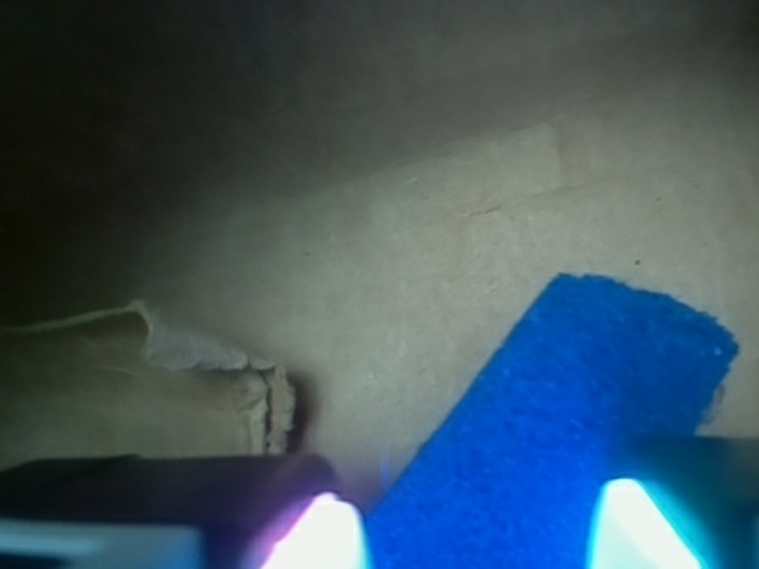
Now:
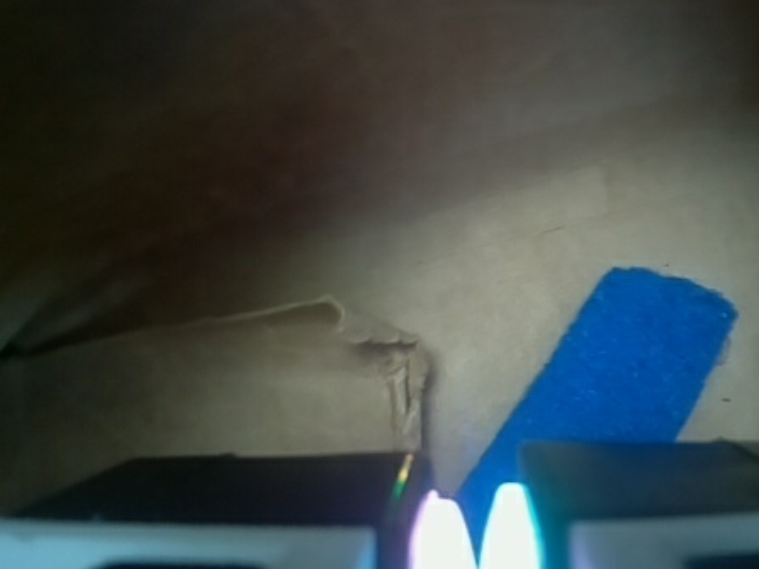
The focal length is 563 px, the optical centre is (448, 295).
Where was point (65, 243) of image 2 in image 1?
out of view
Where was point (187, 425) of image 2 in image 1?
[7, 460]
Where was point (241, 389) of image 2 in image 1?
[68, 418]
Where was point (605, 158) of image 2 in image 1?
[559, 114]
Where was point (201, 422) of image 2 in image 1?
[22, 457]
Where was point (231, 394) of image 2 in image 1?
[56, 424]
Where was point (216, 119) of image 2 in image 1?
out of view
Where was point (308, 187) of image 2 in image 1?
[156, 151]
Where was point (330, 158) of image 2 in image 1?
[179, 111]
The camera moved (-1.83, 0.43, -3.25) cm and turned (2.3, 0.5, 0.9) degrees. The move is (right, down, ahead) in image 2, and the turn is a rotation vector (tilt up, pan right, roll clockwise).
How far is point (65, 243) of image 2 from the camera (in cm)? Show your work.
In image 1: out of view, so can't triangulate
Depth ≈ 10.6 cm
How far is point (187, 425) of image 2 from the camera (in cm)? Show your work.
In image 1: (7, 460)
Lens distortion: too large to triangulate
Depth ≈ 12.0 cm
